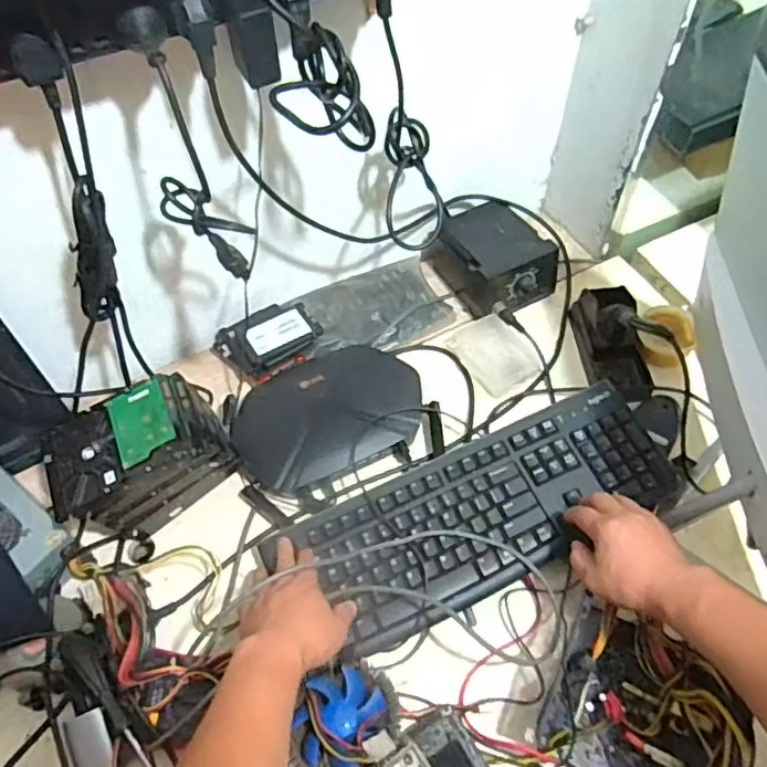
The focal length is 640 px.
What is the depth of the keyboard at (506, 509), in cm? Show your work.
Endpoints: (329, 592), (646, 433)
Actual size ≈ 38.1 cm
Size in pixels = √((646 - 329)² + (592 - 433)²) = 355 px
Distance = focal length · actual size / size in pixels = 640 · 38.1 / 355 = 68.7 cm
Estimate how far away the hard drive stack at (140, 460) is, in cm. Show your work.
Endpoints: (52, 506), (221, 421)
Actual size ≈ 20.2 cm
Size in pixels = √((221 - 52)² + (506 - 421)²) = 189 px
Distance = focal length · actual size / size in pixels = 640 · 20.2 / 189 = 68.4 cm
